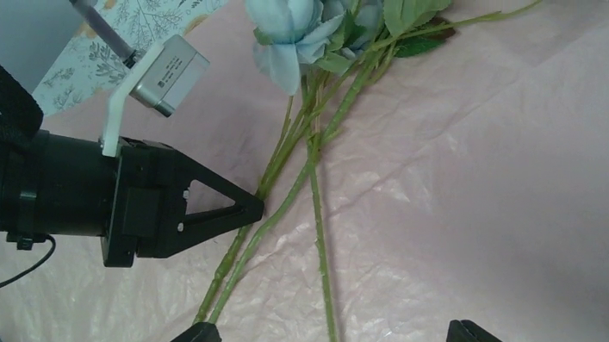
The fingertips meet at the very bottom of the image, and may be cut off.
The lateral shift required before the jaws line up with the pink sheet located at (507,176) is 11cm right.
The distance from the fingertips to the fuzzy green leaf located at (413,46) is 24cm.
Along the camera's viewing axis, the pink sheet is 23cm out.
